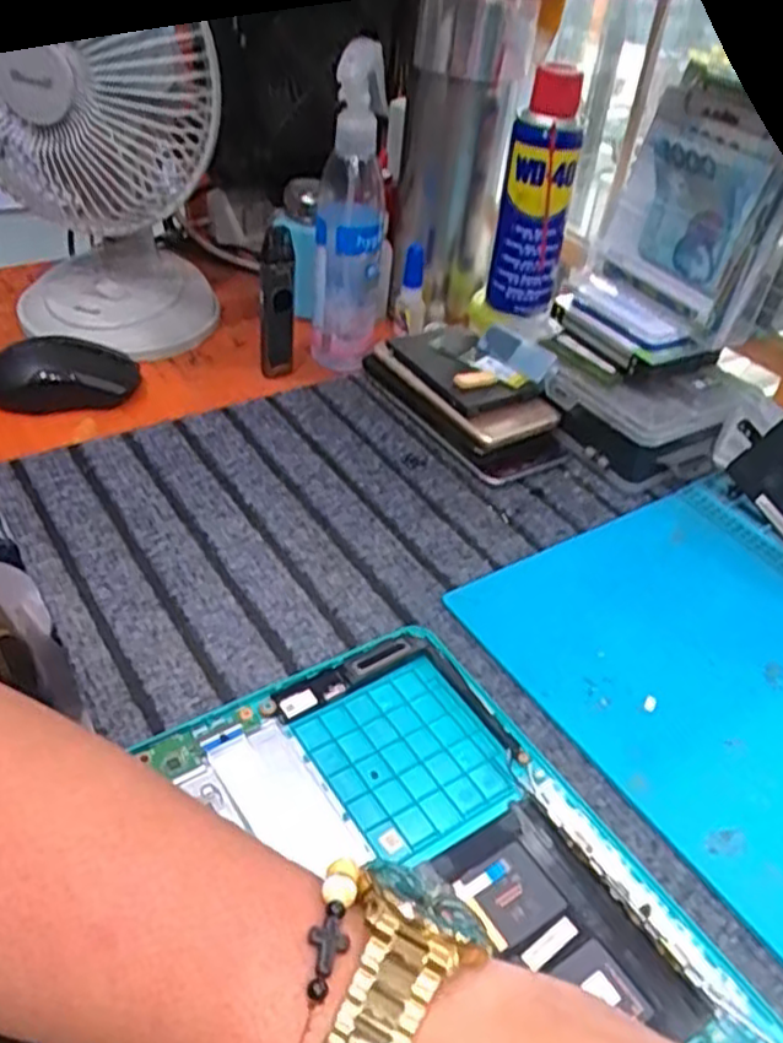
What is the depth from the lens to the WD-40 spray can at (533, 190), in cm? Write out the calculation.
Edges: (562, 63), (513, 317)
True size across the view ≈ 18.8 cm
Size in the image = √((562 - 513)² + (317 - 63)²) = 259 px
Focal length ≈ 830 px
Depth = focal length · true size / size in the image = 830 · 18.8 / 259 = 60.2 cm
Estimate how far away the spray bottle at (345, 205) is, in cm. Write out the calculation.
Edges: (357, 39), (345, 373)
True size across the view ≈ 24.3 cm
Size in the image = √((357 - 345)² + (373 - 39)²) = 334 px
Depth = focal length · true size / size in the image = 830 · 24.3 / 334 = 60.4 cm
